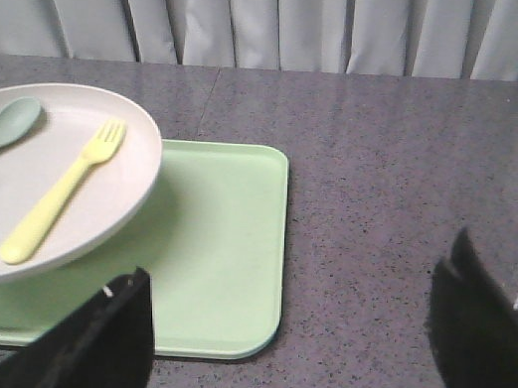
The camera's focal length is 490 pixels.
What distance is the plate at (4, 181) from the robot's fingertips? Use mm. No need to be exact.
395
What distance is the light-green tray at (205, 233) from the robot's fingertips? Use mm. No need to be exact.
325
What distance is the pale grey-green spoon at (15, 119) from the robot's fingertips? Use mm. No need to be exact.
414
What distance is the fork at (28, 233) from the robot's fingertips? Use mm. No need to be exact.
319
